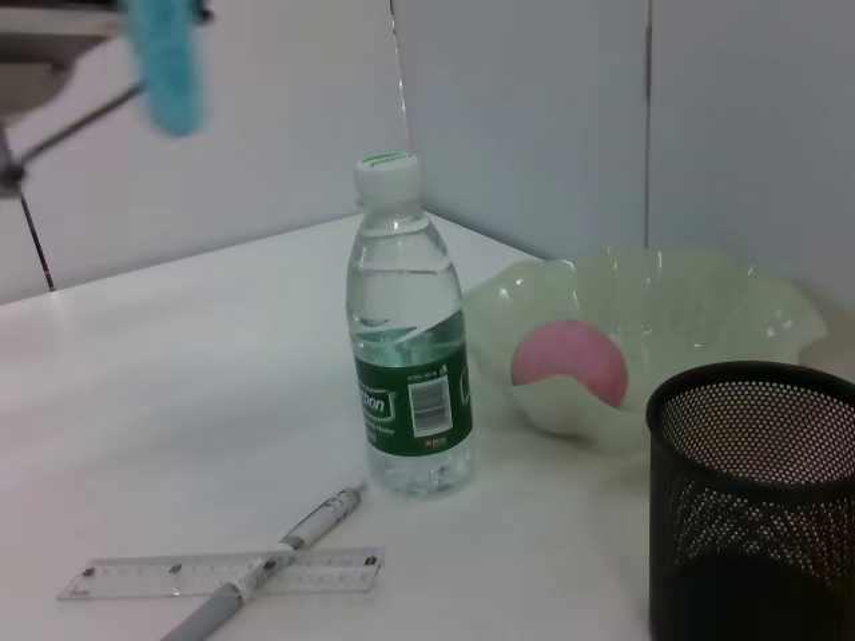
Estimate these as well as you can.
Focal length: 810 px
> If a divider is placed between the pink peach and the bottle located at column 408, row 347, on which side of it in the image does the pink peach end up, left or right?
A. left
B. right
B. right
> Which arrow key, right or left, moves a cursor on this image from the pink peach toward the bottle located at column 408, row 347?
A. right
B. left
B. left
